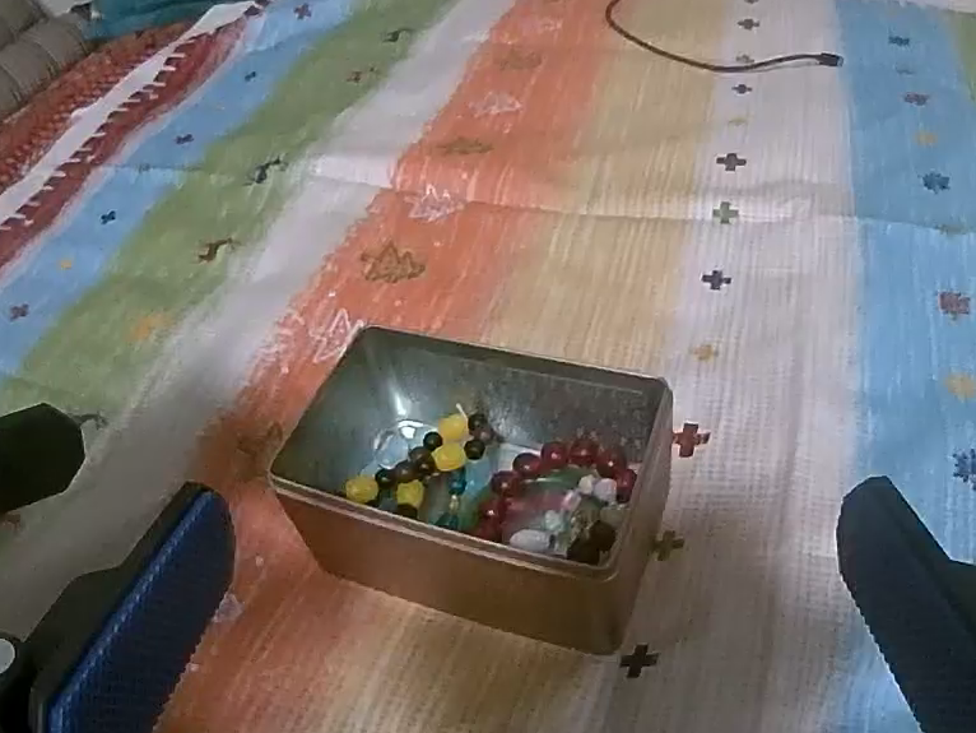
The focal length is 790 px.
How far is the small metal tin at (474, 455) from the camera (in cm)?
32.5
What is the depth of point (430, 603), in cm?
29.8
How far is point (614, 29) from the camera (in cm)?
67.8
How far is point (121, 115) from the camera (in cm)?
67.2
